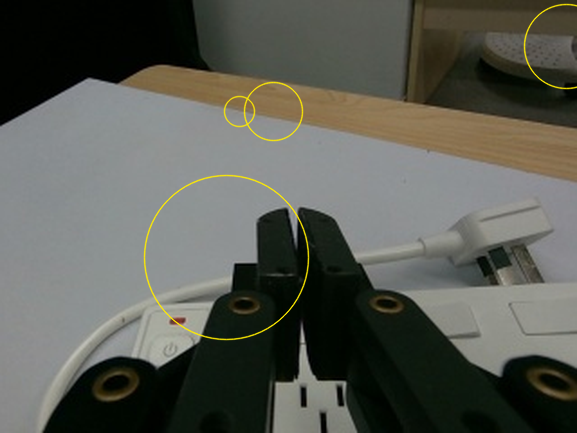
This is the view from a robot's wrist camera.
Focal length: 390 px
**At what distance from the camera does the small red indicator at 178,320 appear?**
16.2 centimetres.

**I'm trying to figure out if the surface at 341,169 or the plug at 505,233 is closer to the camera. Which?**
The plug at 505,233.

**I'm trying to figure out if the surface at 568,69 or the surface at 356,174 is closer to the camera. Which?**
The surface at 356,174.

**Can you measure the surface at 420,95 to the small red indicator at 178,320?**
145.0 centimetres.

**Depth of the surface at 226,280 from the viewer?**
19.3 centimetres.

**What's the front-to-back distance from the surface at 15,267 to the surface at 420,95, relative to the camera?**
119.7 centimetres.

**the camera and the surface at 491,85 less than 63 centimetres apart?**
No.

